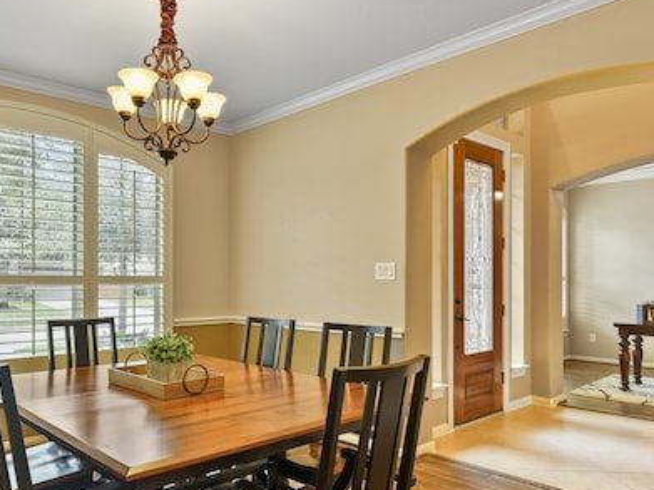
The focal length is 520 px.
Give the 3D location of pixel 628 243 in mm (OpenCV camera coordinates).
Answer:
(4399, 11, 8514)

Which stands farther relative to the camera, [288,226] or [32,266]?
[288,226]

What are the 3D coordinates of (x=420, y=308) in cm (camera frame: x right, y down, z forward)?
(64, 46, 380)

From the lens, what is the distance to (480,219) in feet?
16.7

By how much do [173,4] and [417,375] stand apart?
6.40 feet

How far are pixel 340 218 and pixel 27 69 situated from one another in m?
2.48

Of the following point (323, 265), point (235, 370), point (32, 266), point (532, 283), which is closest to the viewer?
point (235, 370)

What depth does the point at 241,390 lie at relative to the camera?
2.26m

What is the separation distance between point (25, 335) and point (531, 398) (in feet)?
15.8

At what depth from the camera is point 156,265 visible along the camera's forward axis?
4283 millimetres

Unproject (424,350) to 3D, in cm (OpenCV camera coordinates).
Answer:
(68, 76, 384)

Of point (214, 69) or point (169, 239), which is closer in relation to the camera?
point (214, 69)

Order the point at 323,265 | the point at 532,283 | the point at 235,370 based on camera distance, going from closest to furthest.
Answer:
the point at 235,370 < the point at 323,265 < the point at 532,283

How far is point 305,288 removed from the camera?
4288 millimetres

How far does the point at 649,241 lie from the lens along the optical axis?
8.35 metres

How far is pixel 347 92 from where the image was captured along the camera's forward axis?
408 centimetres

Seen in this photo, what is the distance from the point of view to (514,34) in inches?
127

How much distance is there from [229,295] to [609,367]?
6.04 metres

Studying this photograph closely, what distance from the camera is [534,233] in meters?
5.74

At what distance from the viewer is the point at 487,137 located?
5148 millimetres

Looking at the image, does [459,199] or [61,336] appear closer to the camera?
[61,336]

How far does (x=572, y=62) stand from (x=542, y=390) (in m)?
3.65

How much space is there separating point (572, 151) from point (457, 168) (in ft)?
4.87
